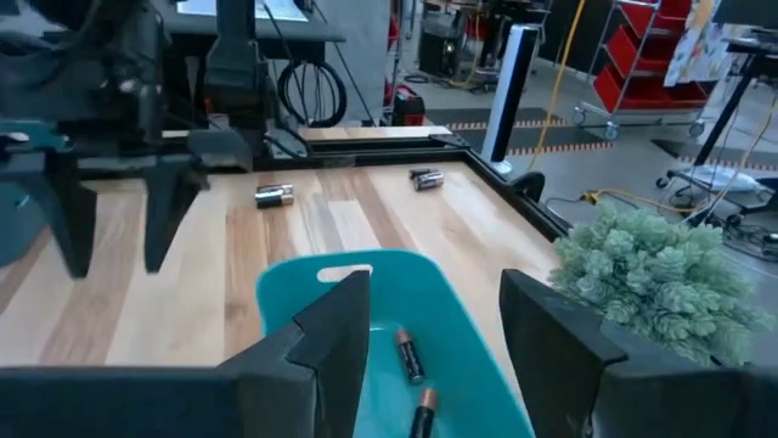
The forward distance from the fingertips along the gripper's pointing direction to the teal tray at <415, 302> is 8.0 inches.
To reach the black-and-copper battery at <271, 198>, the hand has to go left.
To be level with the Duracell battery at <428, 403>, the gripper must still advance 5.1 inches.
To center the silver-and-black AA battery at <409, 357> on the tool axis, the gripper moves 0.1 inches right and 6.5 inches down.
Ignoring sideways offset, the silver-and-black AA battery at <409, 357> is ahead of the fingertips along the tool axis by 6.7 inches.
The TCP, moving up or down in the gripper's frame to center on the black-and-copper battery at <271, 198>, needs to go 3.9 inches down.
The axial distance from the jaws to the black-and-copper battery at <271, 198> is 15.8 inches.
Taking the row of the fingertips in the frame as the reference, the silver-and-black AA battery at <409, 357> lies below it.
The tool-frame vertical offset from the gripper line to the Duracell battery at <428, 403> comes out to 6.8 inches down.
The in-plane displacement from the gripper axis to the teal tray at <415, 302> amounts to 0.3 inches right and 5.2 inches down.
